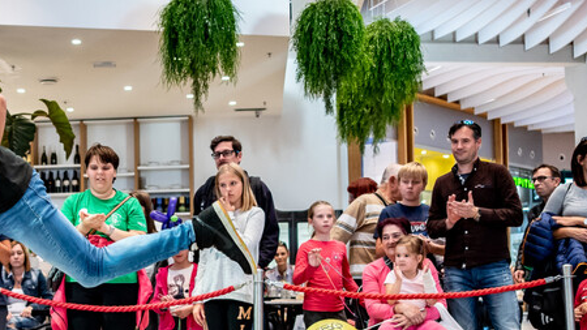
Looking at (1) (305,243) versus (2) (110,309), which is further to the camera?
(1) (305,243)

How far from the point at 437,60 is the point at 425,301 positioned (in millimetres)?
12119

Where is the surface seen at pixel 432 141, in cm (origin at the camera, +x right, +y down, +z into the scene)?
(296, -49, 1987)

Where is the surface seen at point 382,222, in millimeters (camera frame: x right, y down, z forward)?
(495, 327, 5107)

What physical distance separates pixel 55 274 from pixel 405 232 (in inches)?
79.8

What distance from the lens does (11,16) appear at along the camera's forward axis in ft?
25.4

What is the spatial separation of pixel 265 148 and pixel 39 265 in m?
4.13

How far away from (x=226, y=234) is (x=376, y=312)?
4.84 feet

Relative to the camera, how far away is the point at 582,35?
16759mm

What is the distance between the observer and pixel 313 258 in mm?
4947

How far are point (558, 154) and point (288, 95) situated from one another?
16.3 m

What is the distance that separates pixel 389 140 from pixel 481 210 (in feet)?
35.1

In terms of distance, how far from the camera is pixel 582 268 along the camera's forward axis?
196 inches

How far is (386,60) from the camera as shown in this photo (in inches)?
333

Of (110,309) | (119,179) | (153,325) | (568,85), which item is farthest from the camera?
(568,85)

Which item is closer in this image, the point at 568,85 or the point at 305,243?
the point at 305,243

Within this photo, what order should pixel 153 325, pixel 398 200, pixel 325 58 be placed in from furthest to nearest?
pixel 325 58 > pixel 398 200 > pixel 153 325

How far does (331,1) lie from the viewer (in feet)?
25.6

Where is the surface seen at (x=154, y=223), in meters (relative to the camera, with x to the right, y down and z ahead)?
(-0.81, 0.34, 5.13)

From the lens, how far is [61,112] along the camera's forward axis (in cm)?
842

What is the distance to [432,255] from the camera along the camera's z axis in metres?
5.83

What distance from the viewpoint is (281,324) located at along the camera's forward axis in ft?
21.2
